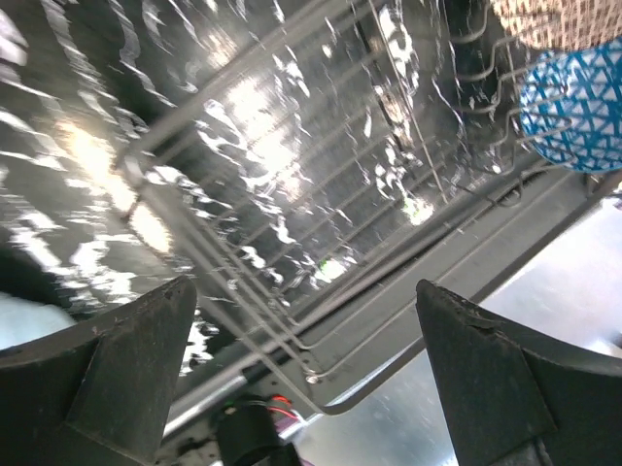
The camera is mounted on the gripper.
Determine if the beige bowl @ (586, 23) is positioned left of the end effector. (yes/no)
No
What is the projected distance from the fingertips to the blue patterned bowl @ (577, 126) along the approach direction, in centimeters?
19.6
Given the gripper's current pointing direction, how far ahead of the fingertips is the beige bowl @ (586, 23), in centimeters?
20.7
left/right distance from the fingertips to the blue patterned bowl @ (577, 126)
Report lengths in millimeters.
right by 225
